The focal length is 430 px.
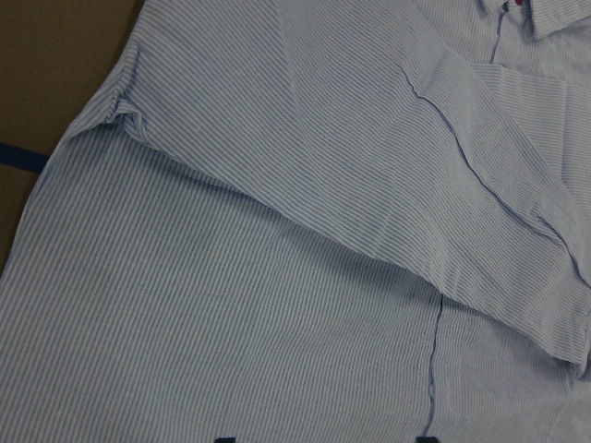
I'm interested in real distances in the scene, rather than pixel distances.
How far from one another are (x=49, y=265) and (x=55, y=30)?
0.395ft

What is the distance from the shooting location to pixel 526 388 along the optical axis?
1.109 feet

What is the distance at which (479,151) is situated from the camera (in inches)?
12.94

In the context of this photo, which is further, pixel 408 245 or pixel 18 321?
pixel 408 245

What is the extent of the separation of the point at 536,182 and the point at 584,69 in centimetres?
13.5

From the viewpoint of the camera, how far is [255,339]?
25.2 centimetres

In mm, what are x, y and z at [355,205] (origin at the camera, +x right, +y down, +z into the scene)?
(37, -12, 270)

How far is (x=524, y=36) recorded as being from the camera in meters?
0.363

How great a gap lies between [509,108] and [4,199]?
354 millimetres

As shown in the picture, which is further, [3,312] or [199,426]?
[199,426]

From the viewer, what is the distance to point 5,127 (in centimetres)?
20.9

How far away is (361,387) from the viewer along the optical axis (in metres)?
0.279

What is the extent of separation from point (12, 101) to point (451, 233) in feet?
0.906

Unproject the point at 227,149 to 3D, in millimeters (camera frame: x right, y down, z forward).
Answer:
(-38, -41, 240)

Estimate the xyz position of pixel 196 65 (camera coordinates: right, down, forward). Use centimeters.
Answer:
(-5.6, -8.9, 24.1)

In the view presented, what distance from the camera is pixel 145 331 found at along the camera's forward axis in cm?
22.9

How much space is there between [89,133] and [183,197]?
0.190 feet

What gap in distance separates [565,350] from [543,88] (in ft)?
0.718

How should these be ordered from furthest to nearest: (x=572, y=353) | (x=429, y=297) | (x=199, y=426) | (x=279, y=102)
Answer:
(x=572, y=353)
(x=429, y=297)
(x=279, y=102)
(x=199, y=426)

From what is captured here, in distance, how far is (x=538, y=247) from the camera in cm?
34.6

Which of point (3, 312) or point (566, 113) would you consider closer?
point (3, 312)

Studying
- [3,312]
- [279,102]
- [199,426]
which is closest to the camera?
[3,312]

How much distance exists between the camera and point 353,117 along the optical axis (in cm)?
28.2
